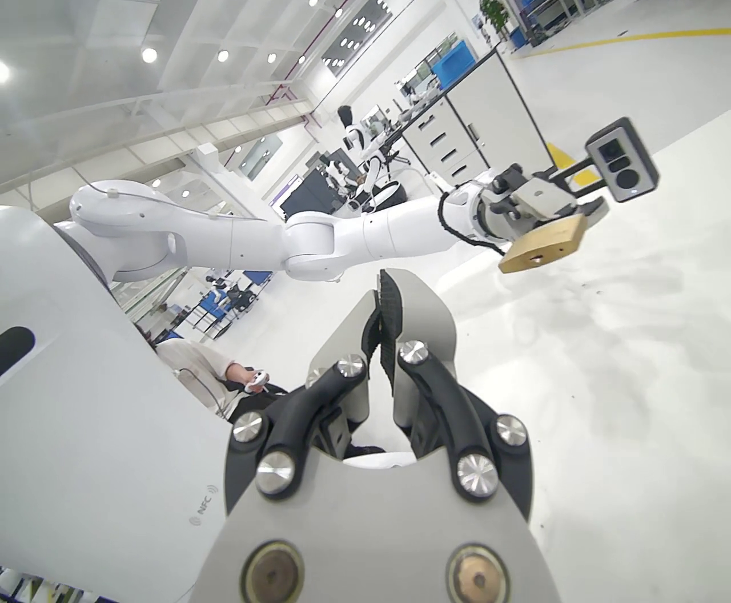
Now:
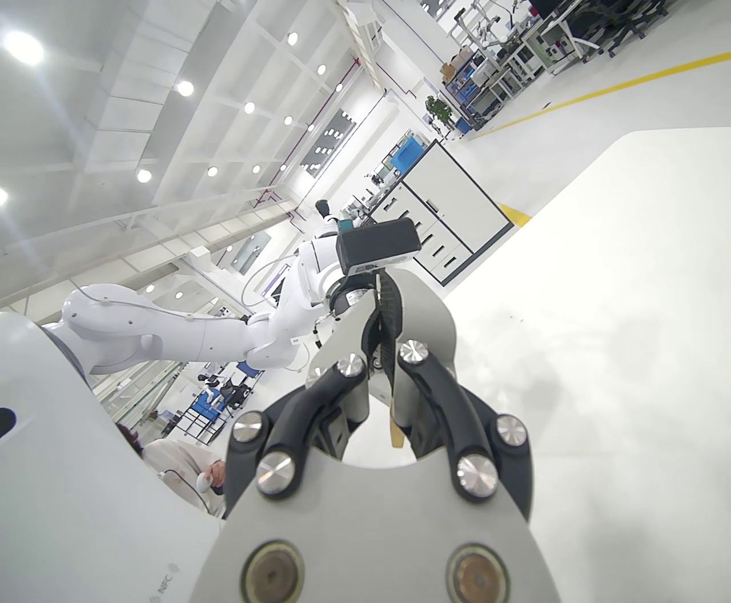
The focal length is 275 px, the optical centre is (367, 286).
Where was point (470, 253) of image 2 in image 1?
hidden
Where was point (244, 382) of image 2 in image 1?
[250, 289]
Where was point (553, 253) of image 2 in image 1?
[644, 220]
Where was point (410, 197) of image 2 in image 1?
[451, 117]
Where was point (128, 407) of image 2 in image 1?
[139, 298]
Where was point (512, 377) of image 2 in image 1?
[576, 351]
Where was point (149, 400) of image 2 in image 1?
[159, 293]
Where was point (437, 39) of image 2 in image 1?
out of view
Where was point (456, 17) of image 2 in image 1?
out of view
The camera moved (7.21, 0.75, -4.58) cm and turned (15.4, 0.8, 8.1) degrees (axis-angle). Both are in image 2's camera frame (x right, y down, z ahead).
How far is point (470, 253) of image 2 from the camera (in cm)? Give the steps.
Same point in image 1: hidden, so can't triangulate
Estimated depth ≈ 222.9 cm
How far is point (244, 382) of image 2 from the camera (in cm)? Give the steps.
Same point in image 1: (250, 289)
Lens distortion: small
With the camera's turn undone = (250, 289) rotated by (-15.4, -0.8, -8.1) degrees = (247, 383)
Disparity in x = 247 − 244 = 3 px, too small to triangulate
Estimated depth ≈ 529.5 cm
